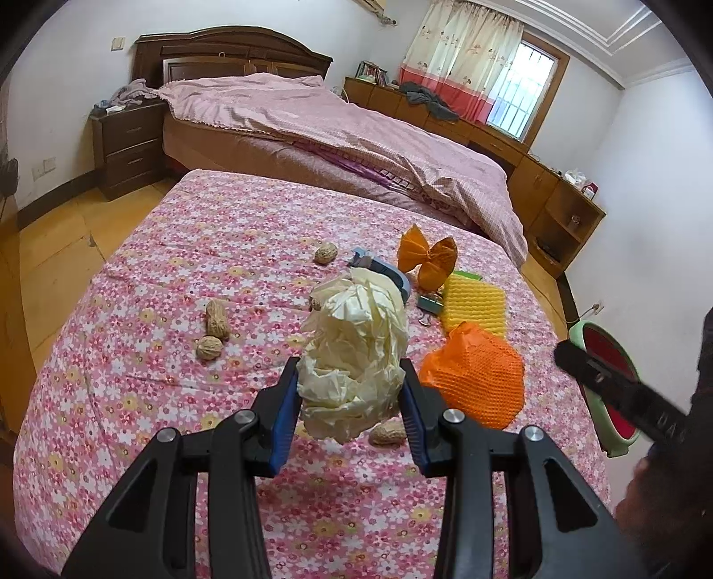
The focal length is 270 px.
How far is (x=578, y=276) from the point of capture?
66.17 inches

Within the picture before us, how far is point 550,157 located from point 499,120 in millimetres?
790

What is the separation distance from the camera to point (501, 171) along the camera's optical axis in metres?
1.65

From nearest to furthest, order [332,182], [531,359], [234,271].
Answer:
[234,271] → [531,359] → [332,182]

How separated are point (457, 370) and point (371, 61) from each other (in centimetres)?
401.2

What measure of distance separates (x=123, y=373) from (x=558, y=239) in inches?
118.38

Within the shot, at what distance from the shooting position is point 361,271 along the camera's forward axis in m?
0.12

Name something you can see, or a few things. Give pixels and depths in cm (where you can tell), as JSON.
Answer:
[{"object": "orange bow-shaped net", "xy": [428, 258]}, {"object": "bed", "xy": [334, 134], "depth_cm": 89.9}, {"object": "walnut", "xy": [210, 348], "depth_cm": 16.6}, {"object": "pink floral cloth", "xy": [156, 401], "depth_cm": 13.3}, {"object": "yellow foam net", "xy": [475, 307]}, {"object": "crumpled cream paper wad", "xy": [357, 356], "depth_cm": 9.7}]

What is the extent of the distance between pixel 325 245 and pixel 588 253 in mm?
2426

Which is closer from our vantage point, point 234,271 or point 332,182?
point 234,271

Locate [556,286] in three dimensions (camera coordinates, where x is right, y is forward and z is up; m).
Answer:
(1.807, 1.958, 0.076)

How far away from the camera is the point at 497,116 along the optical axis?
8.359 ft

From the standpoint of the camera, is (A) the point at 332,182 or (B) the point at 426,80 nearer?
(A) the point at 332,182

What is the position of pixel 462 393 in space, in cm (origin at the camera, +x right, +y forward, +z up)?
(7.5, 16.9, -6.8)

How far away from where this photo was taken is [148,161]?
3.647ft

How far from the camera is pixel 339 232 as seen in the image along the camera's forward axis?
33.0 cm

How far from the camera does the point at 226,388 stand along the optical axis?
0.16 meters

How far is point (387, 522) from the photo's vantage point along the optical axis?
0.12 metres
